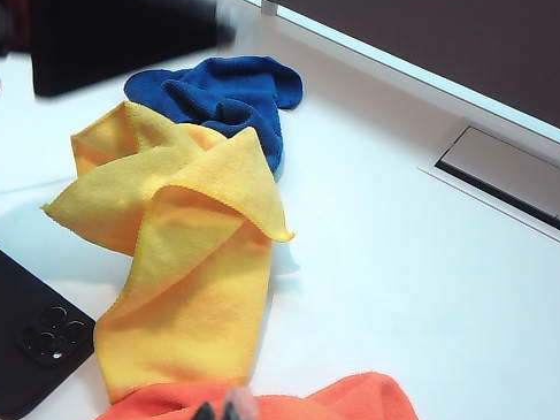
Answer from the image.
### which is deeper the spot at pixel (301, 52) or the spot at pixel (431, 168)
spot at pixel (301, 52)

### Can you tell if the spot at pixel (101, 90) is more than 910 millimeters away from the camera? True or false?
False.

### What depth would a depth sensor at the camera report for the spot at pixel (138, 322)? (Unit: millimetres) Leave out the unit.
345

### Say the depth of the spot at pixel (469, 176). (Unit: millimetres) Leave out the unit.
532

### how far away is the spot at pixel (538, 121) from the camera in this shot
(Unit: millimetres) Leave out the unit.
612

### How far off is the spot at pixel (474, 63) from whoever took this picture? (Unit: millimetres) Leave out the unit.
583

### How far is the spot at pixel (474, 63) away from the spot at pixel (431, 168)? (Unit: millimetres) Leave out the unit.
142

